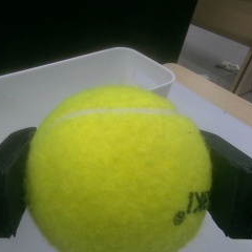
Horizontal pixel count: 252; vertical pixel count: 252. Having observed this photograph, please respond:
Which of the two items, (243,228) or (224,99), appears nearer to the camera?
(243,228)

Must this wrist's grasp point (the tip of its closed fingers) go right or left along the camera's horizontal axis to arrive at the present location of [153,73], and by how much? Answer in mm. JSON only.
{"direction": "right", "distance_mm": 40}

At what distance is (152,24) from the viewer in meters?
1.201

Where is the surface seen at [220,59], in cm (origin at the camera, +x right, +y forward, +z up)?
(84.1, 222.6, 60.9)

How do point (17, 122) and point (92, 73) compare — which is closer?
point (17, 122)

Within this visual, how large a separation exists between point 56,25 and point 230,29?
1200 mm

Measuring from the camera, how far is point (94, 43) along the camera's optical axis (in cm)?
112.1

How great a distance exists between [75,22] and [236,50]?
1.925 meters

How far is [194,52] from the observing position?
2329 mm

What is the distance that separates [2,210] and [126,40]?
4.044ft

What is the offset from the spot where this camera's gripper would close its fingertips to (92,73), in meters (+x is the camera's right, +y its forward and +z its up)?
(-0.035, 0.174, 0.074)

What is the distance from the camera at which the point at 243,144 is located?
331 mm

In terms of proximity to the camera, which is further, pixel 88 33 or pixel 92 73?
pixel 88 33

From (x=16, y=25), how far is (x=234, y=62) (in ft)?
6.335

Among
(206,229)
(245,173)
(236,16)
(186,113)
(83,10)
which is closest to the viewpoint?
(245,173)

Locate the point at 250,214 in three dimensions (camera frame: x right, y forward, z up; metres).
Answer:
(0.037, 0.076, -0.027)

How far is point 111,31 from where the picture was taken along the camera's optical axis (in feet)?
3.703

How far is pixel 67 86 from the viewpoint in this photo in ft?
0.894

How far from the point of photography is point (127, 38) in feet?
3.911

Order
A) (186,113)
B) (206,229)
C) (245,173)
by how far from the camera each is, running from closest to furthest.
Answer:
(245,173) < (206,229) < (186,113)

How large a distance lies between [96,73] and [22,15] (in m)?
0.773

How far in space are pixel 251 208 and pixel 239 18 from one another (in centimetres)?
176.5

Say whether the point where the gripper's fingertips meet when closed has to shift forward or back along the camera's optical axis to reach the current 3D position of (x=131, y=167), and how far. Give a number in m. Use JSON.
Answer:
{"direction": "back", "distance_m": 0.059}

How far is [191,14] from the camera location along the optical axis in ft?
4.093

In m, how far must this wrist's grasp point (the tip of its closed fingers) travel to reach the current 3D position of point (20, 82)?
0.165

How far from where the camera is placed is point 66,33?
1.014 metres

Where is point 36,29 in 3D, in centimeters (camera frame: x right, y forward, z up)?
(-38.1, 92.1, 41.4)
